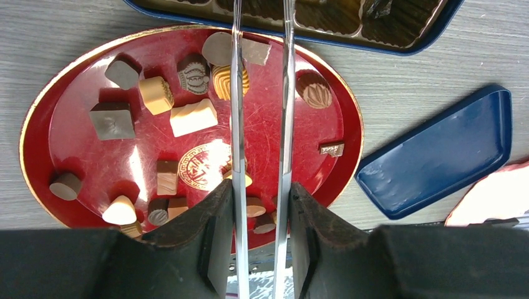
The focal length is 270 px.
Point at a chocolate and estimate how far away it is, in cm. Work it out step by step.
Pixel: (191, 66)
Edges: (193, 53), (193, 93)
Apparent span = 93 − 53 = 40 px
Actual span ≈ 2.8 cm
Distance from the camera = focal length × actual span / apparent span = 270 × 2.8 / 40 = 18.9 cm
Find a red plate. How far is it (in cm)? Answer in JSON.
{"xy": [113, 164], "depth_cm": 25.2}
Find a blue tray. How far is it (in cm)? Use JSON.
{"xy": [452, 151], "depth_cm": 35.0}
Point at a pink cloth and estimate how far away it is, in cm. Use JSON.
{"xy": [496, 199], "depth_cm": 48.0}
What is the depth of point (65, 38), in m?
0.17
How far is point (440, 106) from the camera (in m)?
0.29
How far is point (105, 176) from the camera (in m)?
0.26
